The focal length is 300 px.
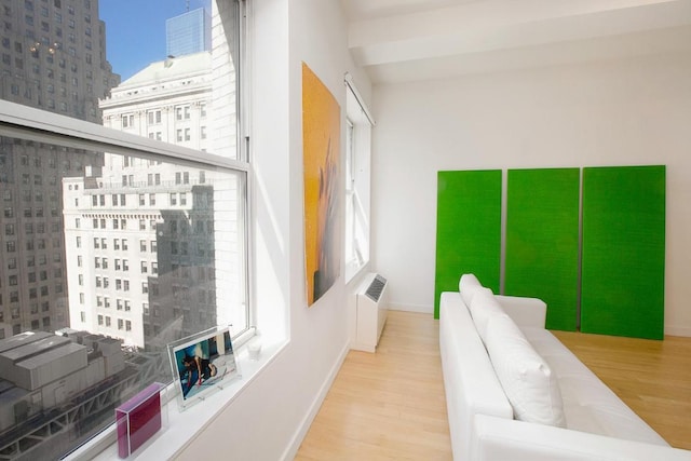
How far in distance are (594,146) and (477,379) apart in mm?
3566

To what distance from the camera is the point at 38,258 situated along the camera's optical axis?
786 millimetres

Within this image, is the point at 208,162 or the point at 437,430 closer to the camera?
the point at 208,162

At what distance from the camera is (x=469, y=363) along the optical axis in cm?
146

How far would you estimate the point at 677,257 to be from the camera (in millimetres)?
3334

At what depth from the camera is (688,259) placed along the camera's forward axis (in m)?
3.32

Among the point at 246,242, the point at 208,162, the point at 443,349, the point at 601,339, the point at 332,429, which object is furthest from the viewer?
the point at 601,339

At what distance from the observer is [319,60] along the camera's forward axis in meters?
2.04

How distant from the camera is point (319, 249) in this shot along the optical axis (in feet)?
6.65

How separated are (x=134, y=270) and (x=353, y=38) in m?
2.75

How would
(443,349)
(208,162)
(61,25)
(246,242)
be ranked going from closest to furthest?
(61,25) < (208,162) < (246,242) < (443,349)

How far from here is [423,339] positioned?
326cm

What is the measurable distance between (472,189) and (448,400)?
2589 mm

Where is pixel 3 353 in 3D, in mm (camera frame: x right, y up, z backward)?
(-815, -293, -711)

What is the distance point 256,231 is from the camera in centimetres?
167

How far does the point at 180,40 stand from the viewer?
122 cm

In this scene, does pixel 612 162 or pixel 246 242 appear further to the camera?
pixel 612 162

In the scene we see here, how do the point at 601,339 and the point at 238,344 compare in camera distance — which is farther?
the point at 601,339

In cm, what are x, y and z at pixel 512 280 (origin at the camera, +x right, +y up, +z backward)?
(203, -60, -362)

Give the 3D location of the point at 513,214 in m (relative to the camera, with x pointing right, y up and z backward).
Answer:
(2.03, 0.20, -3.61)

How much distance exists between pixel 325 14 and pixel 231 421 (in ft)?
8.36

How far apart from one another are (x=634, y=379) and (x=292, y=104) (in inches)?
135

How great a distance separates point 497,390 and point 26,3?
6.47 ft
